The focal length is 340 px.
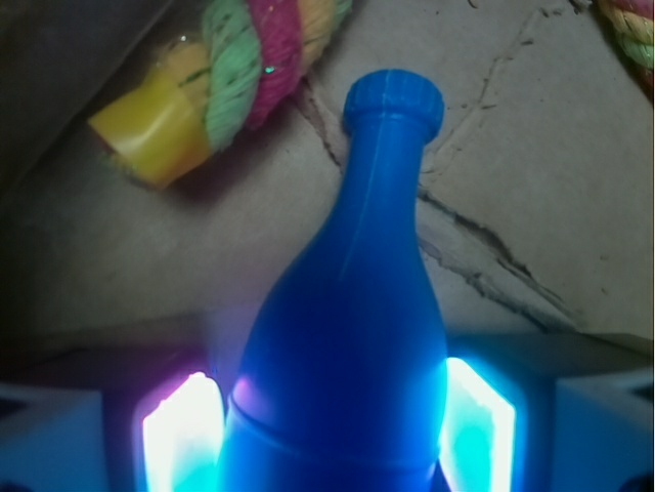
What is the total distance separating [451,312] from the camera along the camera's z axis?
0.292 ft

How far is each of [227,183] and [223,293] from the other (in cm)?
2.8

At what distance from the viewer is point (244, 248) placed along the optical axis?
87 mm

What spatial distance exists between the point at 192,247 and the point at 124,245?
0.059 ft

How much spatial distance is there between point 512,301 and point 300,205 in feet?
0.20

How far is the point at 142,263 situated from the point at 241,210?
0.03 meters

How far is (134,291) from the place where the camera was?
86mm

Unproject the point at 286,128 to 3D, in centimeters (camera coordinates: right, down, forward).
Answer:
(-0.7, -3.1, 8.7)

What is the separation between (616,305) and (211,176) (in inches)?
4.68

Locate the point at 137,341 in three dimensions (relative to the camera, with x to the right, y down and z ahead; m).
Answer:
(-0.046, 0.024, 0.087)

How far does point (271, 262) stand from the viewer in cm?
8.7

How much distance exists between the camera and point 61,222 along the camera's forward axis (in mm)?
85

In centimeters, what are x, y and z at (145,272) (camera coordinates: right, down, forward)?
(-4.3, 0.6, 8.6)

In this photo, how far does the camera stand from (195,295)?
0.09 metres

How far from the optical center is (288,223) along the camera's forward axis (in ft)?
0.29

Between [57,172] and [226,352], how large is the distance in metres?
0.07

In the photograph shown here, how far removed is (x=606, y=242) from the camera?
0.09 m

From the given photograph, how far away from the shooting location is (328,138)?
0.09 meters
